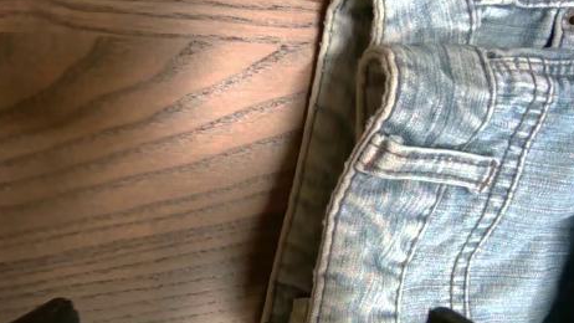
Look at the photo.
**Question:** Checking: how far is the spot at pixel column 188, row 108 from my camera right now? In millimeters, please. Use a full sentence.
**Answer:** From where the picture was taken, the spot at pixel column 188, row 108 is about 150 millimeters away.

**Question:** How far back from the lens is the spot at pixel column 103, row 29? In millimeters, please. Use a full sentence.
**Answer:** From where the picture was taken, the spot at pixel column 103, row 29 is about 137 millimeters away.

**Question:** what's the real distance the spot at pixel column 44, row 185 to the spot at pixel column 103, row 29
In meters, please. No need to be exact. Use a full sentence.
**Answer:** Measured in 3D, the distance from the spot at pixel column 44, row 185 to the spot at pixel column 103, row 29 is 0.06 meters.

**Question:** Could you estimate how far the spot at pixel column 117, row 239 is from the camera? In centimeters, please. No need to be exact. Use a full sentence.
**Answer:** The spot at pixel column 117, row 239 sits 15 centimeters from the camera.

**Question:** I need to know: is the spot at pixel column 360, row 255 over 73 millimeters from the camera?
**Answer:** Yes.

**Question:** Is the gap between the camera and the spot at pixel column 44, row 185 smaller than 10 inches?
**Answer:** Yes.

